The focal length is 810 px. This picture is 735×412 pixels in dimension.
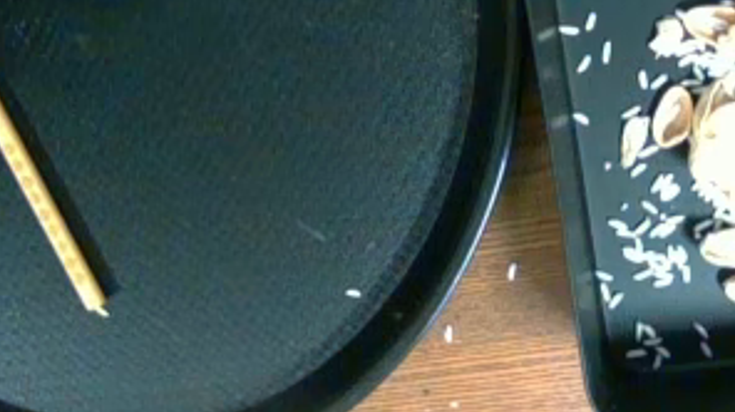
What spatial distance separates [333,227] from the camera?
0.981 ft

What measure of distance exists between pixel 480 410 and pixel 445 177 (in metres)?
0.093

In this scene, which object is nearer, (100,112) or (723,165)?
(723,165)

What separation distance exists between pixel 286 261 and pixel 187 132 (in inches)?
2.41

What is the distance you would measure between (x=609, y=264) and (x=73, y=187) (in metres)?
0.205

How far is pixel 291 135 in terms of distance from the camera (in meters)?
0.294

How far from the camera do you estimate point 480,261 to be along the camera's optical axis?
0.295 m

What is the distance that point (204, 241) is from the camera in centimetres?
31.1

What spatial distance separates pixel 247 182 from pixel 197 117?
0.099ft

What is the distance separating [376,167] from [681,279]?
4.46 inches

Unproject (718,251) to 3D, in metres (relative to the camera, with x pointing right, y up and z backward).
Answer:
(0.118, -0.015, -0.270)

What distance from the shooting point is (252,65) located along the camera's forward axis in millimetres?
291

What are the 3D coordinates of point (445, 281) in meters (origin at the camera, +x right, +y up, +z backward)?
(0.027, -0.026, -0.278)

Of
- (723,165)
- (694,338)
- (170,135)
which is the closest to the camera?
(723,165)

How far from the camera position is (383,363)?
290mm

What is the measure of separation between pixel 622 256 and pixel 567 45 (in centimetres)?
7.6

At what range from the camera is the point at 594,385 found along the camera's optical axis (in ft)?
0.861

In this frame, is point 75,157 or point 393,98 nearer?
point 393,98

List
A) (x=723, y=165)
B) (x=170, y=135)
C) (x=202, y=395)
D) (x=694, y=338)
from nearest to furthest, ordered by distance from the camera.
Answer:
1. (x=723, y=165)
2. (x=694, y=338)
3. (x=170, y=135)
4. (x=202, y=395)

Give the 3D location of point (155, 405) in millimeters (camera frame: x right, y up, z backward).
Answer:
(-87, -82, -333)

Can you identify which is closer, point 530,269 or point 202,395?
point 530,269

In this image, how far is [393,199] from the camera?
29.2cm

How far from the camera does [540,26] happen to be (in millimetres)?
267
